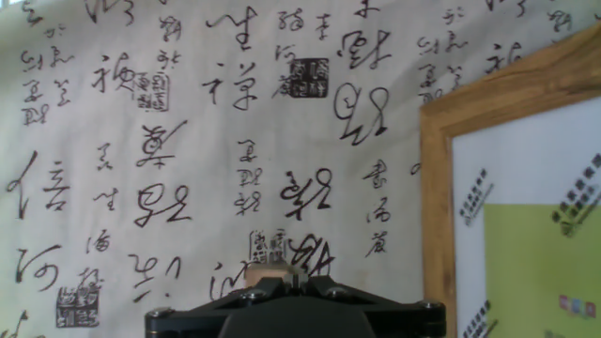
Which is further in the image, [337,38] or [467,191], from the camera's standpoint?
[337,38]

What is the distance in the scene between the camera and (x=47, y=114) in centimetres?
32.8

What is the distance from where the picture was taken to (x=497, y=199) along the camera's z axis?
0.256 metres

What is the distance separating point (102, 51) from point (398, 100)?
9.21 inches

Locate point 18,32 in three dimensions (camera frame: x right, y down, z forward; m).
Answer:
(-0.216, -0.100, 0.321)

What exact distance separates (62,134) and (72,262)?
3.81 inches

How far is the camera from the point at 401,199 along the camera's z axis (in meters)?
0.324

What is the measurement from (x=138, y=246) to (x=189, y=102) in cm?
11.5

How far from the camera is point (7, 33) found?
31.9cm

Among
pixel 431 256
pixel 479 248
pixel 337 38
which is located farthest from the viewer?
pixel 337 38

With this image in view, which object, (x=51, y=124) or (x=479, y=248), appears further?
(x=51, y=124)

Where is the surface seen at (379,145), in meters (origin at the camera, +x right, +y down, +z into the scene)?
(0.059, -0.015, 0.327)

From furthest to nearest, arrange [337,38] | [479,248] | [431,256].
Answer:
1. [337,38]
2. [431,256]
3. [479,248]

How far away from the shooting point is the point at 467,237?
0.284m

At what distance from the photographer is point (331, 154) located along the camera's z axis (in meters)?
0.326

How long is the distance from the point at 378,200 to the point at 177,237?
155 mm

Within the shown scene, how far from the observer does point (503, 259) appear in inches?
9.78

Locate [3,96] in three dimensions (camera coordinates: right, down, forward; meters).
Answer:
(-0.231, -0.053, 0.328)

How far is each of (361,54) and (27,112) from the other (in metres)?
0.261

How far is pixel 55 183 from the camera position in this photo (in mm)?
323

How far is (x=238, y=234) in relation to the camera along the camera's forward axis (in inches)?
12.55

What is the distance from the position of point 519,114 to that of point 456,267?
117 mm

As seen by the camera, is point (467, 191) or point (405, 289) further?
point (405, 289)
